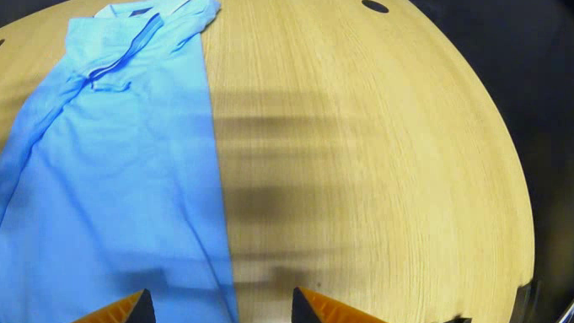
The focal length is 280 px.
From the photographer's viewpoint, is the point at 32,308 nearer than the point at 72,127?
Yes

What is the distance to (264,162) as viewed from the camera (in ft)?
0.751

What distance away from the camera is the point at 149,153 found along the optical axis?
0.689 ft

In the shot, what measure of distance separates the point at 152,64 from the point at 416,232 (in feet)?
1.095

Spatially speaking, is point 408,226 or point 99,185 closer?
point 99,185

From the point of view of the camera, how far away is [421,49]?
1.227 feet

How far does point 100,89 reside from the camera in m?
0.232

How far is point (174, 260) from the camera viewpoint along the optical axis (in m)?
0.172

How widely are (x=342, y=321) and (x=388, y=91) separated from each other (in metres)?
0.281

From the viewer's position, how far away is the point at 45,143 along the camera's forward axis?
190 mm

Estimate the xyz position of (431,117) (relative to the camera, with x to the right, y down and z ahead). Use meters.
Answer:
(0.182, -0.062, 0.295)

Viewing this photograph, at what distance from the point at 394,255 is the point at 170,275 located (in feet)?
0.606

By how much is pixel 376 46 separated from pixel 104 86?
0.359 meters

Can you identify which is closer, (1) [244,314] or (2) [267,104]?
(1) [244,314]

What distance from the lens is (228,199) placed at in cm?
20.9

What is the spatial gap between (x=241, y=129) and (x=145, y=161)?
0.301 feet

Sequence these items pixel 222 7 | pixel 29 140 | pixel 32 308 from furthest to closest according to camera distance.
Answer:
pixel 222 7, pixel 29 140, pixel 32 308

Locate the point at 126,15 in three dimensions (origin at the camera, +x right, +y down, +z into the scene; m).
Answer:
(-0.235, -0.280, 0.321)

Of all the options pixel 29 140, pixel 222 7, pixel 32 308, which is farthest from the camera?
pixel 222 7

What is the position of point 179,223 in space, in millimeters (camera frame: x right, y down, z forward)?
(-79, 53, 187)

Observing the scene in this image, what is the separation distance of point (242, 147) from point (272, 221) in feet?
0.254

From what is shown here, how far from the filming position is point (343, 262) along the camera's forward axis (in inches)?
7.85

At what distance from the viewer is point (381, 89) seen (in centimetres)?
29.9
